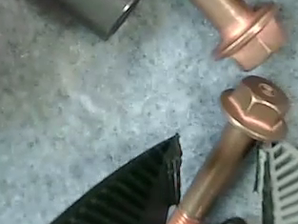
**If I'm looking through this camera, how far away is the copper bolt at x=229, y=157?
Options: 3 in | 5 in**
5 in

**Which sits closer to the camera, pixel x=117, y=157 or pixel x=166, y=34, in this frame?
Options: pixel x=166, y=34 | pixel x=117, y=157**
pixel x=166, y=34

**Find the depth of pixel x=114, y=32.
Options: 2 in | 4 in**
4 in

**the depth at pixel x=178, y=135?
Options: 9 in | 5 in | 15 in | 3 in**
5 in

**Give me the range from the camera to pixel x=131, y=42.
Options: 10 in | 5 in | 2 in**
5 in

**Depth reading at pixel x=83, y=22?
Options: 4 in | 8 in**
4 in

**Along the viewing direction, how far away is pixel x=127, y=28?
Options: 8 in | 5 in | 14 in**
5 in

